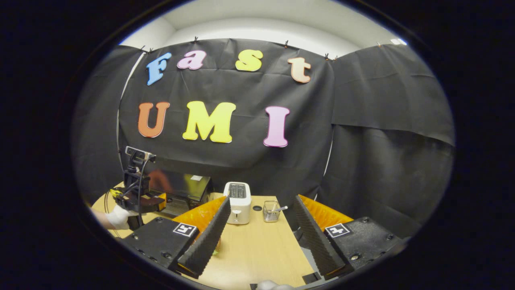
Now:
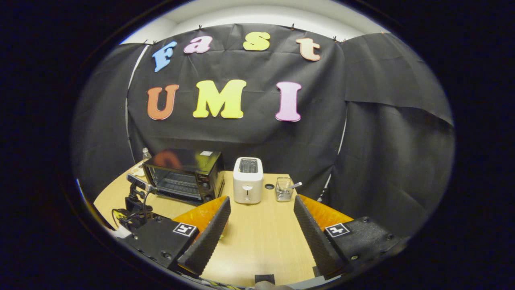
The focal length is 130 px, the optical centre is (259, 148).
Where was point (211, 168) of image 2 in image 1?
[202, 193]
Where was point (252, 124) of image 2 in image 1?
[240, 149]
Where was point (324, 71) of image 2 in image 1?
[313, 93]
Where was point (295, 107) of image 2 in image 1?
[282, 133]
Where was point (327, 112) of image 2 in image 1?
[313, 135]
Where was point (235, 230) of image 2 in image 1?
[227, 247]
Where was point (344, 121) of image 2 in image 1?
[330, 144]
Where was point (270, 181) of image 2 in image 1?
[257, 203]
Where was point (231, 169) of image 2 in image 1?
[221, 192]
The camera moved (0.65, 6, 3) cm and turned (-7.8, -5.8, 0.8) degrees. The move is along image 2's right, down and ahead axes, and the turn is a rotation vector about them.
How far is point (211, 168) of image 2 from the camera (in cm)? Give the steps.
Same point in image 1: (202, 193)
Lens distortion: too large to triangulate
Depth by eye ≈ 45.8 cm
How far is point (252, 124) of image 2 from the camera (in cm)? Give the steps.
Same point in image 1: (240, 149)
Lens distortion: small
With the camera's turn undone = (240, 149) rotated by (7.8, 5.8, -0.8) degrees = (253, 131)
Shift in y = 131 - 124 = 7 px, too small to triangulate
Depth by eye ≈ 81.5 cm
